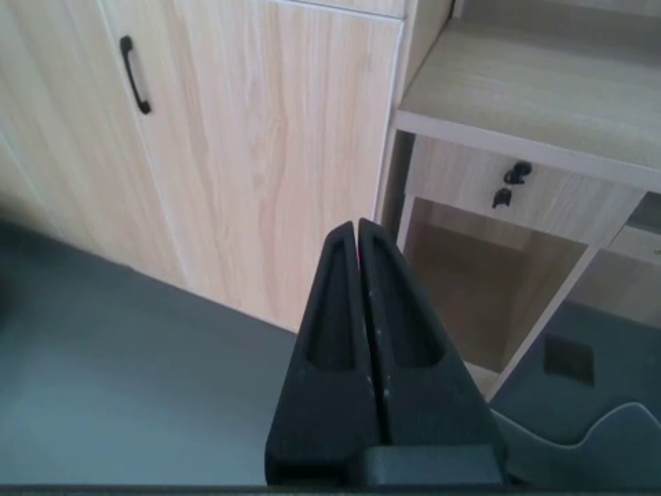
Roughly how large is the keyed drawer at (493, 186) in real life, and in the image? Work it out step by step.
Actual size ~ 24.9 cm
Opposite edges: (411, 166), (626, 219)
Size in pixels = sqrt((626 - 411)**2 + (219 - 166)**2) = 221 px
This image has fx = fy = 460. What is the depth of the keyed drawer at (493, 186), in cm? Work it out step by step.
Depth = focal length * actual size / size in pixels = 460 * 24.9 / 221 = 51.8 cm
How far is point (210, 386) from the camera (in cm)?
92.8
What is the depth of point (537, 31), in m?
0.66
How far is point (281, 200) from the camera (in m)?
0.69
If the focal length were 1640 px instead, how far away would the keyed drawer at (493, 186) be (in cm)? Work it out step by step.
Depth = focal length * actual size / size in pixels = 1640 * 24.9 / 221 = 184.8 cm
